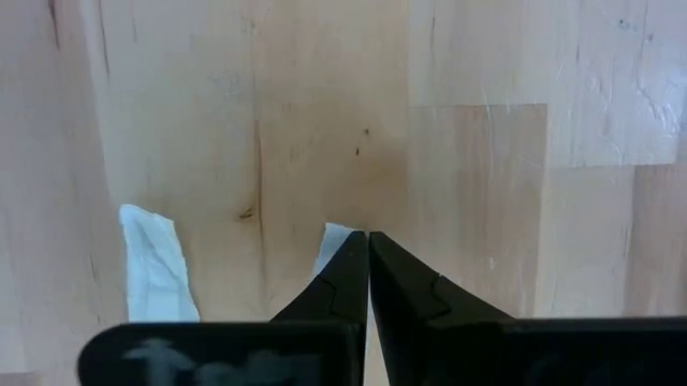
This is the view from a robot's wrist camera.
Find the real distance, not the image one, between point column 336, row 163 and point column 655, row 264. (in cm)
11.2 centimeters
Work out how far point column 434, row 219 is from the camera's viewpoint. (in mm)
109 millimeters
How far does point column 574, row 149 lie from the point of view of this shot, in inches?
4.2 inches
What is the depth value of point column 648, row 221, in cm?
11.3 centimeters
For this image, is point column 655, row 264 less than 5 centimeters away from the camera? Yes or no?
no
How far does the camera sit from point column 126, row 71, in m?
0.097 meters
